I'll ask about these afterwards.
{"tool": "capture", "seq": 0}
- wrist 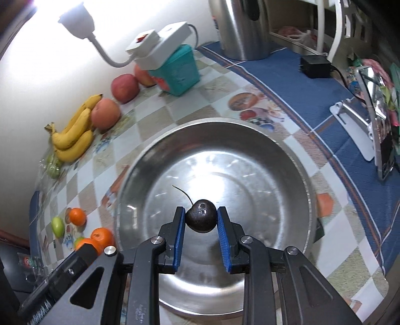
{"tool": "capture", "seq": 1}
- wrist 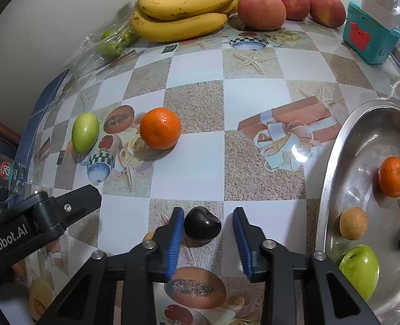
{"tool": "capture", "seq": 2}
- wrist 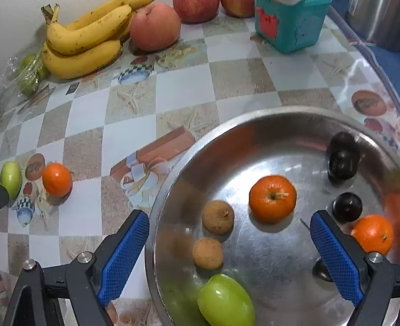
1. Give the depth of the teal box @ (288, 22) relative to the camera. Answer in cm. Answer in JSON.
{"answer_cm": 19.2}
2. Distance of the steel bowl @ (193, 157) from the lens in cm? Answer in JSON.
{"answer_cm": 17.1}
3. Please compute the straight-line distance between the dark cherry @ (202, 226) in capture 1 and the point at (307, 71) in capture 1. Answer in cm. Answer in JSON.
{"answer_cm": 19.3}
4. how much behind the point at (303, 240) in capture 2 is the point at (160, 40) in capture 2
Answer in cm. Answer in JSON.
{"answer_cm": 9.4}
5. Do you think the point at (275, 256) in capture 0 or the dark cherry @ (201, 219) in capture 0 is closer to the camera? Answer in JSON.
{"answer": "point at (275, 256) in capture 0"}
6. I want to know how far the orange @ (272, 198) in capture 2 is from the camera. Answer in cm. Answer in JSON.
{"answer_cm": 15.0}
